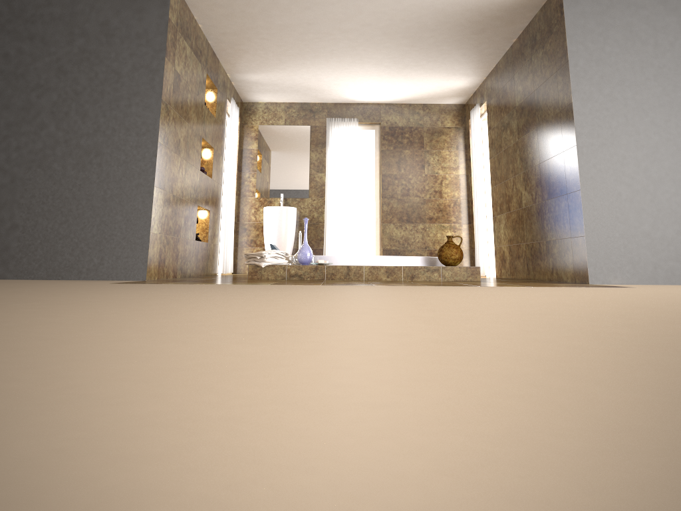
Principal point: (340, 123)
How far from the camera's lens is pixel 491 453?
0.38 metres

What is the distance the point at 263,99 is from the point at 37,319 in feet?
23.9

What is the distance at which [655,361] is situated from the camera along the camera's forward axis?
76 centimetres

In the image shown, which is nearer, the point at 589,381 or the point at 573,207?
the point at 589,381

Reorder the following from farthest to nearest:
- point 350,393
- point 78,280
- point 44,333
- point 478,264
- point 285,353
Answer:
point 478,264 > point 78,280 > point 44,333 > point 285,353 > point 350,393

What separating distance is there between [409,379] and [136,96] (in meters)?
4.43

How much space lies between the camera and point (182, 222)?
532cm

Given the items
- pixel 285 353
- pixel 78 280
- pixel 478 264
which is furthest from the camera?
pixel 478 264

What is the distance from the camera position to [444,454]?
14.8 inches

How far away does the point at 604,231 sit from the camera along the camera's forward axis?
4432mm

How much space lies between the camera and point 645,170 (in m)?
4.55

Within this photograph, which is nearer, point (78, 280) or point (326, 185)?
point (78, 280)

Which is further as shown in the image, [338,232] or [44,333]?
[338,232]

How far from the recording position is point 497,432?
0.43 m

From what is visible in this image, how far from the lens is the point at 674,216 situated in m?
4.46

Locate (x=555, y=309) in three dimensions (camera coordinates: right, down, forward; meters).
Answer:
(0.63, 0.55, 1.69)

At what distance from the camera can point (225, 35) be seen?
20.2ft

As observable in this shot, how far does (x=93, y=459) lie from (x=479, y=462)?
0.24 m

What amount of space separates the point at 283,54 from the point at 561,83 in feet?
10.3

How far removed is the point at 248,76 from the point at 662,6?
4.73 meters

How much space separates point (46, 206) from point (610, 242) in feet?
14.3

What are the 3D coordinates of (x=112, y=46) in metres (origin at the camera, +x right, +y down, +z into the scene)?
(-1.89, -0.63, 4.77)

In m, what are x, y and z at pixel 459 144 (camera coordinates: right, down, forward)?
(1.75, 0.32, 8.49)
